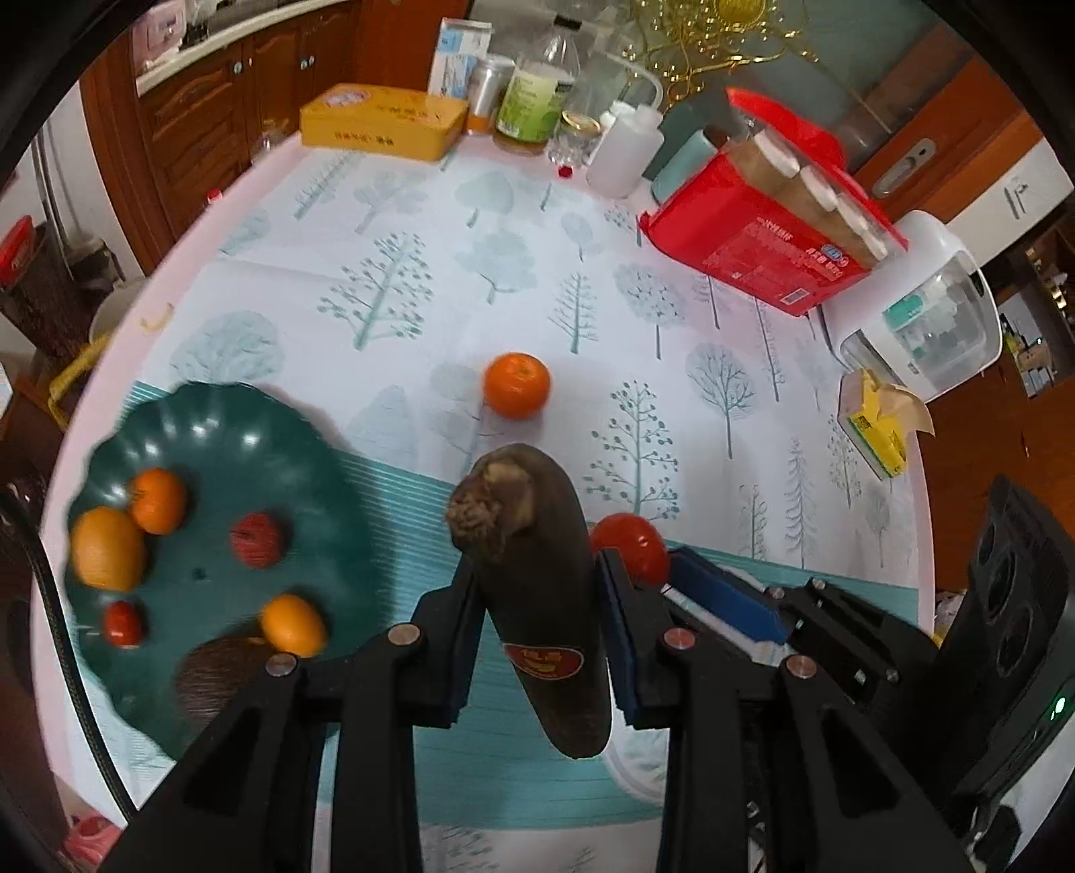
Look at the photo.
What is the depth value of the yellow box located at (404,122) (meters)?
0.313
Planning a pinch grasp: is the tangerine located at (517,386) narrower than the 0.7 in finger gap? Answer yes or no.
No.
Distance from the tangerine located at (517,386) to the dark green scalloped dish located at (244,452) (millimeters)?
180
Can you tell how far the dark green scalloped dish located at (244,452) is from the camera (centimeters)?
20.8
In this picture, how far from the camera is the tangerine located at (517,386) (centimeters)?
26.0
